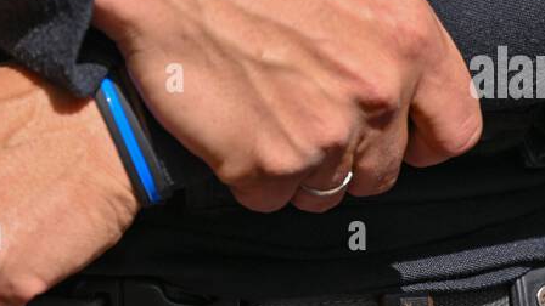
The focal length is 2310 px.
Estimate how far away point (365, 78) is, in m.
0.852
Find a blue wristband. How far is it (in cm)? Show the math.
Location: (134, 140)
Edges: (107, 75), (159, 202)
Apparent size = √((159 − 107)² + (202 − 75)²) = 137 px
Physical size ≈ 5.1 cm
Depth = focal length × physical size ÷ apparent size = 2310 × 5.1 ÷ 137 = 86.0 cm
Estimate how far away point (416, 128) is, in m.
0.895
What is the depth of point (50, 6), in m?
0.854
